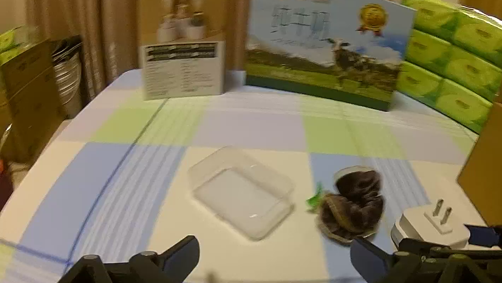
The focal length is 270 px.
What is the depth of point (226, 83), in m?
0.461
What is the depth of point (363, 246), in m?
0.127
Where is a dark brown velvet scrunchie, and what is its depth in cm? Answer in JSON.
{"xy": [350, 214], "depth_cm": 21.4}
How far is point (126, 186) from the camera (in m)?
0.242
